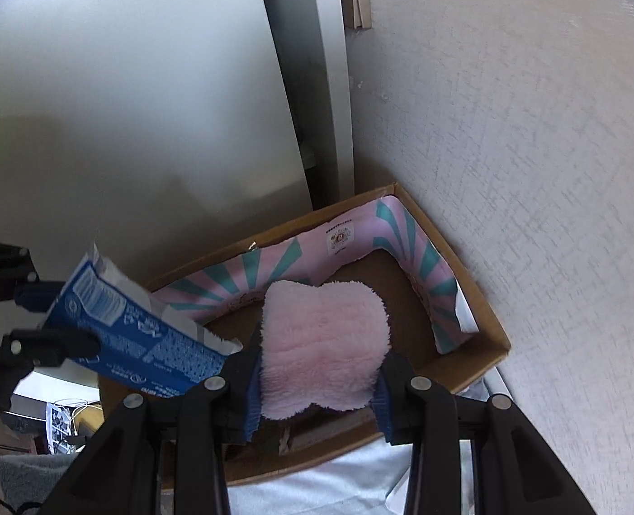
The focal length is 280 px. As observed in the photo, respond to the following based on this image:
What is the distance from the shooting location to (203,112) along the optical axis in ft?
0.678

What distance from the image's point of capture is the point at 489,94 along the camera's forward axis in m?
0.110

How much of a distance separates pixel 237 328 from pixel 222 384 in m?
0.201

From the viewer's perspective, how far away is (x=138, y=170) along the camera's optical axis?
0.216 m

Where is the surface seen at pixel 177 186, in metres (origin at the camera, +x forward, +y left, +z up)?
(0.246, 0.140, 0.071)

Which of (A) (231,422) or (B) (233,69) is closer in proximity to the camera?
(A) (231,422)

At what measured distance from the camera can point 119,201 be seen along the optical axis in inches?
8.89

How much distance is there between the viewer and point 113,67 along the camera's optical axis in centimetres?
13.5

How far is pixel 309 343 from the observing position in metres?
0.093

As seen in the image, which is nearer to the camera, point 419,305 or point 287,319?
point 287,319

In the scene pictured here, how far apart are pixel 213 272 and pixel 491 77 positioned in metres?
0.248

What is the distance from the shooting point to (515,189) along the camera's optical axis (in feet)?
0.408

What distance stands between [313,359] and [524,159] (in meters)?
0.142

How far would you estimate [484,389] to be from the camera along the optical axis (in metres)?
0.194

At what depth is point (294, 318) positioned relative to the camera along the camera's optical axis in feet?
0.332

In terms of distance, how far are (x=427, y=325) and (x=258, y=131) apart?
0.795 ft

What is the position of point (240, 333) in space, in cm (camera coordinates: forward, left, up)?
(26.1, 7.6, -7.5)

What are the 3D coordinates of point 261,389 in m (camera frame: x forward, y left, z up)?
(0.086, 0.019, -0.045)

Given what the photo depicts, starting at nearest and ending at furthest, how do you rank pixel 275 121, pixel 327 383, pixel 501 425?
pixel 501 425, pixel 327 383, pixel 275 121

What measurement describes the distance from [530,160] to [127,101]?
28.9 centimetres

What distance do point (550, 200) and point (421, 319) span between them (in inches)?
6.54

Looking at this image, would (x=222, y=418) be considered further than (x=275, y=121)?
No

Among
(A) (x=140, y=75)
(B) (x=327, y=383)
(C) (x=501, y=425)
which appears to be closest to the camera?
(C) (x=501, y=425)
